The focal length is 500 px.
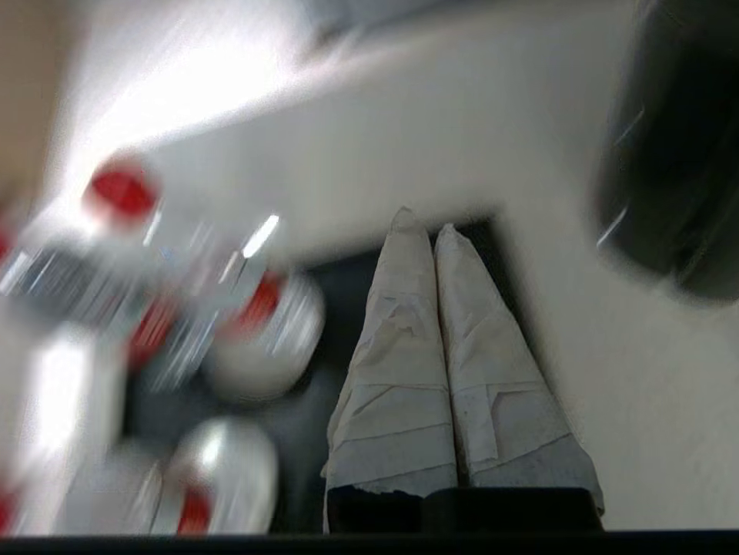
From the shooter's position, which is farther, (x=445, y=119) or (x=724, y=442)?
(x=445, y=119)

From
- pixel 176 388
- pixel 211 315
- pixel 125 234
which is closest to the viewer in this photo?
pixel 125 234

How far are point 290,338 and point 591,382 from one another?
0.224 meters

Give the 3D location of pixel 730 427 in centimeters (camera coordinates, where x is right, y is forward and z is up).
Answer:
(23.6, 31.0, -9.8)

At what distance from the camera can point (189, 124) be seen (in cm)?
55.8

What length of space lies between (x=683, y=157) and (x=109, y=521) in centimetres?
34.4

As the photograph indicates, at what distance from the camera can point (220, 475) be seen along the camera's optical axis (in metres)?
0.357

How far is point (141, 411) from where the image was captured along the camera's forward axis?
0.415 m

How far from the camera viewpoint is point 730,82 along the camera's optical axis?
199 millimetres

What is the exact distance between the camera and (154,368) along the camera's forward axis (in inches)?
16.75

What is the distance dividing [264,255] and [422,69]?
254mm

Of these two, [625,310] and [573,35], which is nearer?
[625,310]

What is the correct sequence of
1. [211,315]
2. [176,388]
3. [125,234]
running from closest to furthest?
1. [125,234]
2. [211,315]
3. [176,388]

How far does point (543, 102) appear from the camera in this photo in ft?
1.502

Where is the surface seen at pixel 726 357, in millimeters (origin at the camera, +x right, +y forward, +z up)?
(246, 328, -55)

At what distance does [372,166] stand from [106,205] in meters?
0.268

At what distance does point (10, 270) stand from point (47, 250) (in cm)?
2.2

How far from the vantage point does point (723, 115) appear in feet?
0.697

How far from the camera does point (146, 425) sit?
40.9 cm

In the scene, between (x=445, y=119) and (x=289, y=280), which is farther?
(x=445, y=119)

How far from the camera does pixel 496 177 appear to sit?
1.428 ft

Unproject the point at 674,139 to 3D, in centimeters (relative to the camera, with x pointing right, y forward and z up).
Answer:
(15.3, 24.0, 6.9)

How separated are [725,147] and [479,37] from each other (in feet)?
1.141
